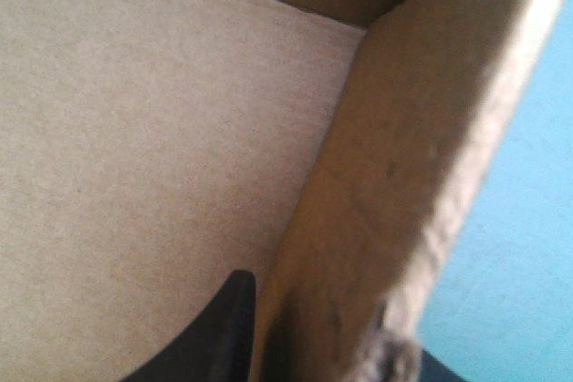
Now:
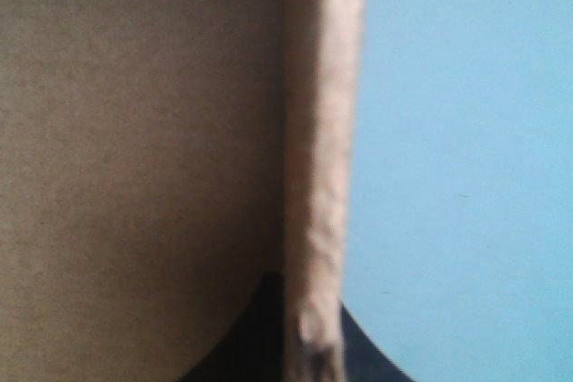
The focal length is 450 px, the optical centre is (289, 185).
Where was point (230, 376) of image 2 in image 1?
on the gripper
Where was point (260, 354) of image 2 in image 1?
on the gripper
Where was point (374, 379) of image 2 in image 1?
on the gripper
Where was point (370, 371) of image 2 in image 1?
on the gripper
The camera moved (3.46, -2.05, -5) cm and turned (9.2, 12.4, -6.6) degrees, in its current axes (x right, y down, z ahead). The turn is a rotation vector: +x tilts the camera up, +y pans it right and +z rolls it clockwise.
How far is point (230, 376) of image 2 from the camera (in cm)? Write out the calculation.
In image 1: it moves with the camera, so can't triangulate
Depth by eye ~ 7.2 cm
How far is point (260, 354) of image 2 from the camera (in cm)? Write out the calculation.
In image 1: it moves with the camera, so can't triangulate
Depth by eye ~ 7.9 cm
